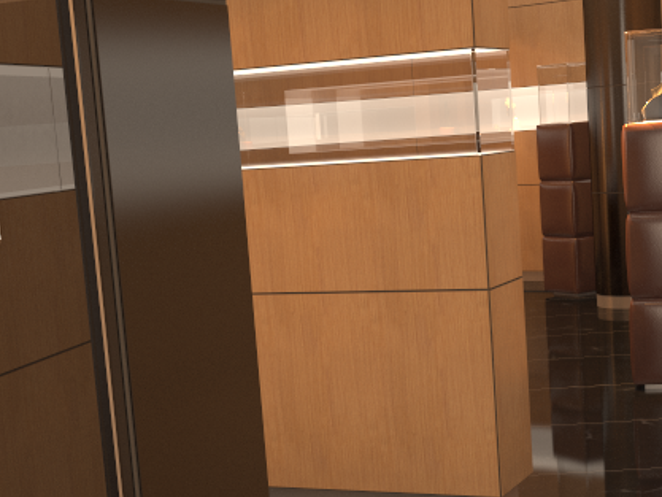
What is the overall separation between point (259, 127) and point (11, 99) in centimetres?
392

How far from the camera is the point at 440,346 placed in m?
5.54

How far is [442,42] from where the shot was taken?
17.7 feet

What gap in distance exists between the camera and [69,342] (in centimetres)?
201

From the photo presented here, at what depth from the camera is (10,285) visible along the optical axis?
185cm

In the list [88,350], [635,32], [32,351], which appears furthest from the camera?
[635,32]

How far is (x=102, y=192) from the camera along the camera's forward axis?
2107mm

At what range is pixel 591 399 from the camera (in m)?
7.78

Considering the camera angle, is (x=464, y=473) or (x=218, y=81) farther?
(x=464, y=473)

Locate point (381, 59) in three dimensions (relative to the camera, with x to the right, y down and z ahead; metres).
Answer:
(0.20, -0.73, 5.53)

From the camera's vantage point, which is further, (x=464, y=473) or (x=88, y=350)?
(x=464, y=473)

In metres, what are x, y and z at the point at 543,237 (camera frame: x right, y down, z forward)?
(1.89, -0.10, 12.46)

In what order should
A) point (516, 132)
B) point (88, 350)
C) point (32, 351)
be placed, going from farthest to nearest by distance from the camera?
point (516, 132)
point (88, 350)
point (32, 351)

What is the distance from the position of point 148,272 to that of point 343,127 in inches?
138

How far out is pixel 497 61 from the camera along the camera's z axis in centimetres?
559

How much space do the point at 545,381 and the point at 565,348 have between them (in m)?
1.20

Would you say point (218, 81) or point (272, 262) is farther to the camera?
point (272, 262)

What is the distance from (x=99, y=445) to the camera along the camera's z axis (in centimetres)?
208

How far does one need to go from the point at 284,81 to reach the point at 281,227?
59cm

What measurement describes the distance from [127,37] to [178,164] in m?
0.22

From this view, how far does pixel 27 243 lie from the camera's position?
1.91 meters

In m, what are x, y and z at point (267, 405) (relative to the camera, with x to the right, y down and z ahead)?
(-0.27, 0.66, 5.92)

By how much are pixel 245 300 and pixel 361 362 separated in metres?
3.29
